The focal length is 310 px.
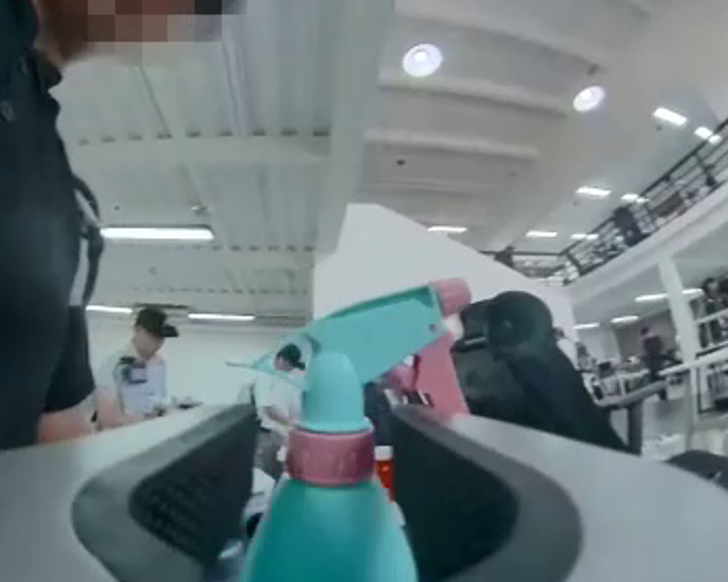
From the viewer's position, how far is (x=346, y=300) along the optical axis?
11.660ft

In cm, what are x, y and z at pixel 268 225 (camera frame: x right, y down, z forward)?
(-102.0, -70.6, 325.1)

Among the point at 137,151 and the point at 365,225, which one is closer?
the point at 137,151

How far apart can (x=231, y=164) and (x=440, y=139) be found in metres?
5.088

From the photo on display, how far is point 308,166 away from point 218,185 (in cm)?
84.9

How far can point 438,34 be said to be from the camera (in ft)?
12.642

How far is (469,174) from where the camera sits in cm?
698.4

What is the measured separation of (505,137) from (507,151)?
47.5 centimetres

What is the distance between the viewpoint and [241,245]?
3.636 m

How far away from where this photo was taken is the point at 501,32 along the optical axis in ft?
12.542

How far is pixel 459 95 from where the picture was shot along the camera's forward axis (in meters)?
4.934

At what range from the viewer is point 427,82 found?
4669 mm

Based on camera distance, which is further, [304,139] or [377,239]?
[377,239]

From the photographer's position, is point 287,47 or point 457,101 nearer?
point 287,47

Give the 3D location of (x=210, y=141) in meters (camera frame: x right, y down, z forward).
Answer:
(-1.102, -1.080, 1.960)

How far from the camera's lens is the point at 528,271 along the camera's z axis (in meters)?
7.023

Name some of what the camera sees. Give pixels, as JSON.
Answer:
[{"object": "pink collar", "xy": [329, 457]}]

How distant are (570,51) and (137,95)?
20.422ft
